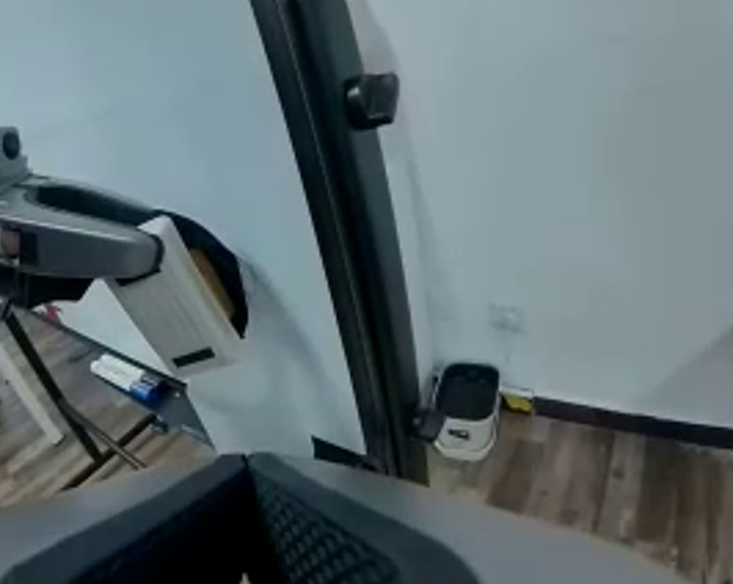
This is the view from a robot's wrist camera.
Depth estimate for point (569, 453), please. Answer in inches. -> 47.3 inches.
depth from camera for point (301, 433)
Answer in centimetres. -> Close to 33.9 centimetres.
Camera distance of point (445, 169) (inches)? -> Maybe 42.9 inches.
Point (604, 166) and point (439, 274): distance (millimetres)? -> Straight line: 523 millimetres.
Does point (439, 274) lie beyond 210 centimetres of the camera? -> no
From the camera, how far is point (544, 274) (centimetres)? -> The depth is 112.3 centimetres.
